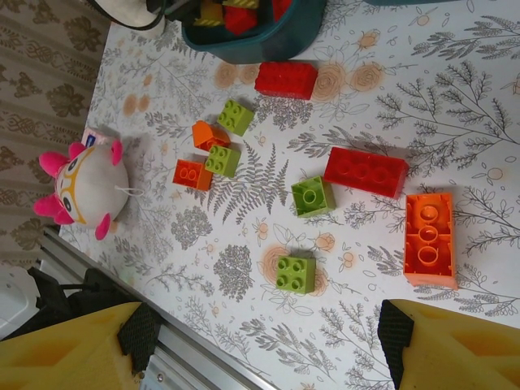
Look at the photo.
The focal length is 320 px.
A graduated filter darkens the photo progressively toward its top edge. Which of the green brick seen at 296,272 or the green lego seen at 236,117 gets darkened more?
the green lego

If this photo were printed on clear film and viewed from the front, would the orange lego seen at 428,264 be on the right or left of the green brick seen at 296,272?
right

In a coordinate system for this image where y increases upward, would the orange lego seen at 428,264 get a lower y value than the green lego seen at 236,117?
yes

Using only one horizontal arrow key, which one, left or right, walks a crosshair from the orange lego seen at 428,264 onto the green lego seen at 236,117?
left

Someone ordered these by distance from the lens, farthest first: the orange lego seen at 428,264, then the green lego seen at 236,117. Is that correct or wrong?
wrong

